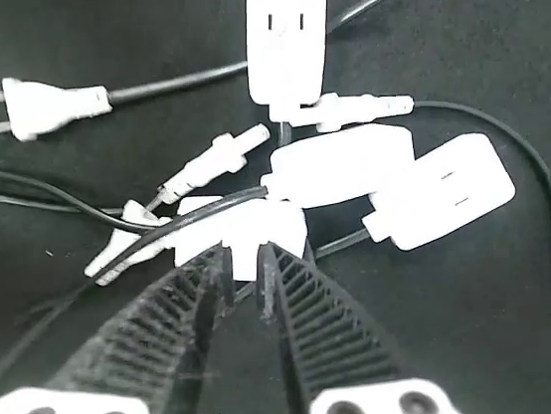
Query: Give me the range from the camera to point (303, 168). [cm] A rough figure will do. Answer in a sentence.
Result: The depth of point (303, 168) is 17 centimetres.
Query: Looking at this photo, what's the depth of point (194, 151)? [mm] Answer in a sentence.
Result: Point (194, 151) is at a depth of 195 millimetres.
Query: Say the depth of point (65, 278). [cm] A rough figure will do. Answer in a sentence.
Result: The camera is separated from point (65, 278) by 20 centimetres.
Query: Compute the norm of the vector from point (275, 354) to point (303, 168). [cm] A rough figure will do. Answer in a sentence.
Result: Measured in 3D, the distance from point (275, 354) to point (303, 168) is 9 centimetres.
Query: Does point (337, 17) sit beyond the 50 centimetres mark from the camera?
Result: no
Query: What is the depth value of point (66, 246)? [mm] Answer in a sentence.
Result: The camera is separated from point (66, 246) by 196 millimetres.
